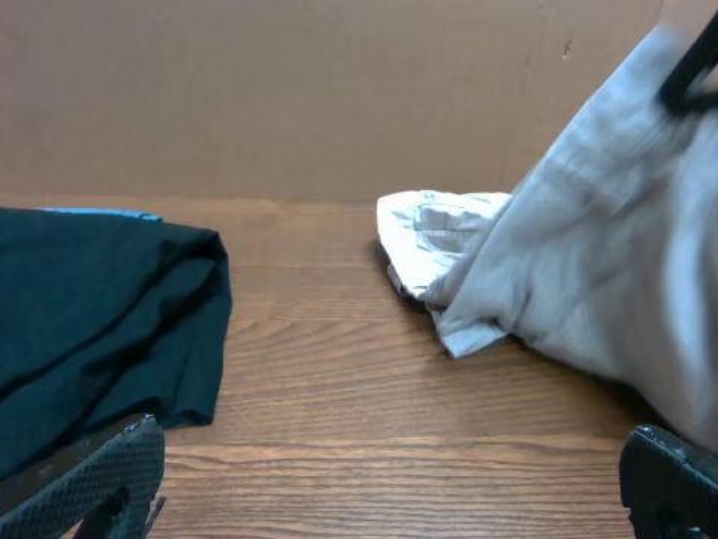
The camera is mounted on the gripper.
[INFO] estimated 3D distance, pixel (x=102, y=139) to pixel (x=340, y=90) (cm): 28
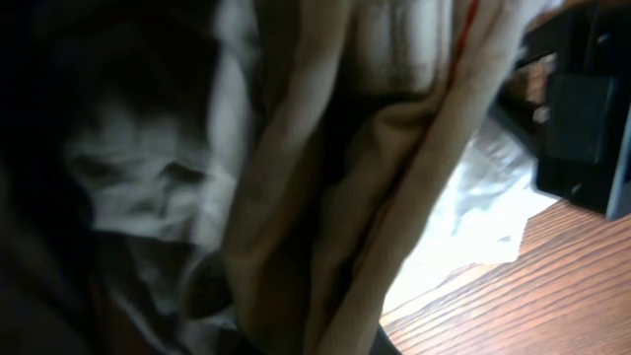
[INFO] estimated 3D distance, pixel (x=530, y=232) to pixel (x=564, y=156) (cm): 16
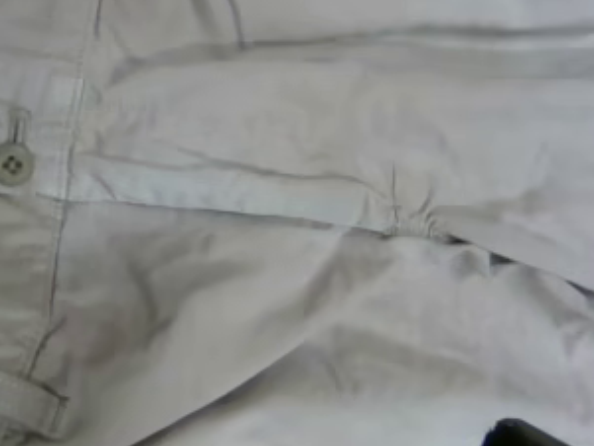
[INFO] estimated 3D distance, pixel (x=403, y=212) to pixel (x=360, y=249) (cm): 3
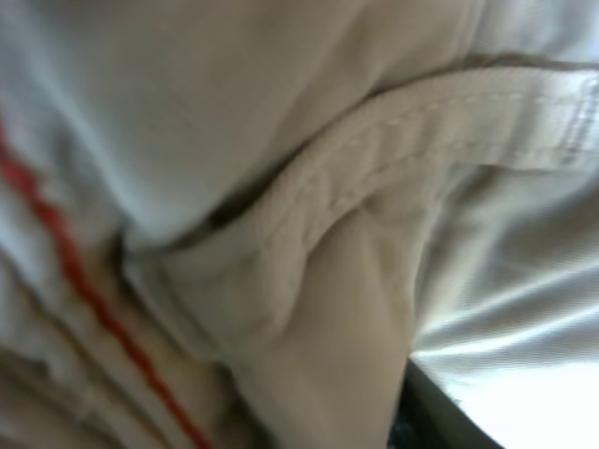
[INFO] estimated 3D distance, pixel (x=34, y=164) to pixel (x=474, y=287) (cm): 10
